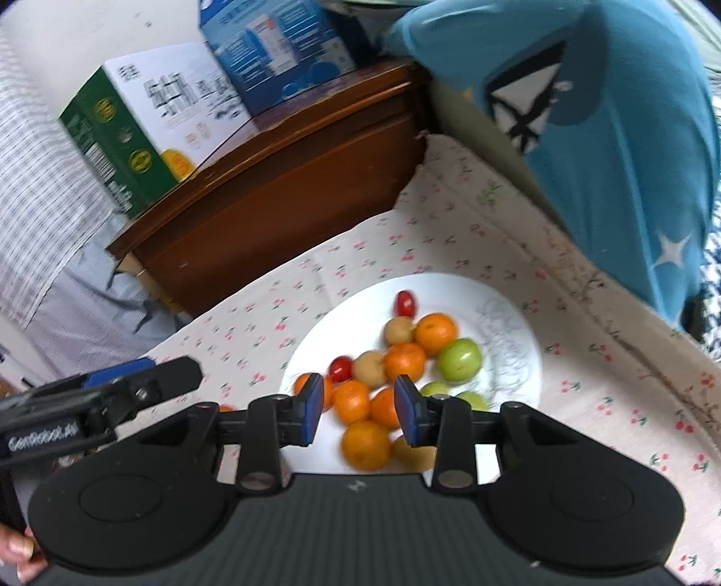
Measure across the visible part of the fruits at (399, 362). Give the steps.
Actual span ≈ 3.1 cm
Endpoints: (383, 363), (426, 361)
Apparent span = √((426 − 383)² + (363 − 361)²) = 43 px
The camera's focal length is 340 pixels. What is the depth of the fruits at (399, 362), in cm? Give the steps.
Depth = focal length × actual span ÷ apparent span = 340 × 3.1 ÷ 43 = 24.5 cm
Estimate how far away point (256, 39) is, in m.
0.429
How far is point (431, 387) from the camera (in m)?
0.212
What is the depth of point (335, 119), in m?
0.330
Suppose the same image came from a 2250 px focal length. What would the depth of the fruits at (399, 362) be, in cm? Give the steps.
Depth = focal length × actual span ÷ apparent span = 2250 × 3.1 ÷ 43 = 162.2 cm
